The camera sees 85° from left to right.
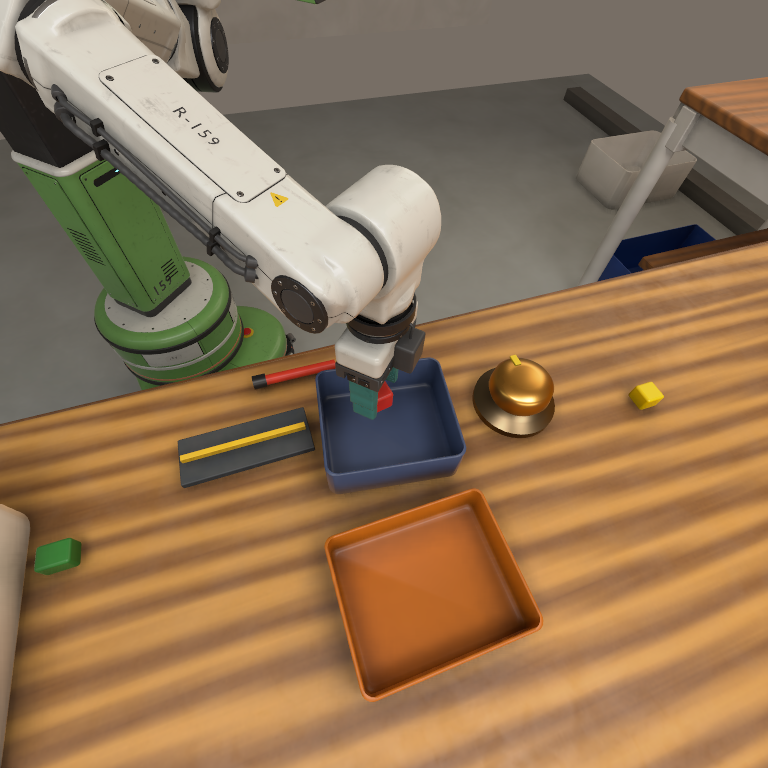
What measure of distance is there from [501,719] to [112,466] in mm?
564

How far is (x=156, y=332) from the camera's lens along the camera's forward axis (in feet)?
3.871

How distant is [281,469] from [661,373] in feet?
2.070

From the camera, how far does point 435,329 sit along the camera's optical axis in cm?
72.9

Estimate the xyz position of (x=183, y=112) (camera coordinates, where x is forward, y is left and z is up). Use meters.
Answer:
(0.259, 0.125, 0.169)

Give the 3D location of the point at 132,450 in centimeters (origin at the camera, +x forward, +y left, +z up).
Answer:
(58.2, 35.3, -9.3)

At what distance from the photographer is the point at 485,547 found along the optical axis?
20.44 inches

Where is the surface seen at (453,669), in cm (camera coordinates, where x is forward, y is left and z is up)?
(45.2, -7.6, -31.2)

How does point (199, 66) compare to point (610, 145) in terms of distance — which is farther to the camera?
point (610, 145)

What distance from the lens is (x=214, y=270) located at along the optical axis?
1337 mm

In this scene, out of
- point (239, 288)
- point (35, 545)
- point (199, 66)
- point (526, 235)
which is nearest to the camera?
point (35, 545)

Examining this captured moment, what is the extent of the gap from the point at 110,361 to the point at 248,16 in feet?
11.948

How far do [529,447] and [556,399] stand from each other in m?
0.103

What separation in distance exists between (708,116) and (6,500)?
189.1 centimetres

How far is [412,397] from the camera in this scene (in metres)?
0.640

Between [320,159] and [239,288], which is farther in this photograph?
[320,159]

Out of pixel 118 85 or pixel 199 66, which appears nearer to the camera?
pixel 118 85

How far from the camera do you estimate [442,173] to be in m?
2.634

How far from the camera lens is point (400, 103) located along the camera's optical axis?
124.88 inches

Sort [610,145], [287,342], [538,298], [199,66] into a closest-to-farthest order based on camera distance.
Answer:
[199,66]
[538,298]
[287,342]
[610,145]

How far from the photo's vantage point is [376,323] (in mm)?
370

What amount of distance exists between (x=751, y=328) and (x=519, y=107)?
3206 millimetres

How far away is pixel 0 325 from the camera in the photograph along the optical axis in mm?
1815
